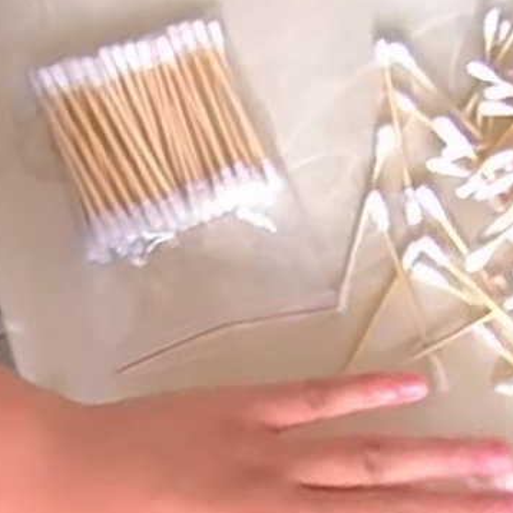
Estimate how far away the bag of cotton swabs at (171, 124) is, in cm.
36.1
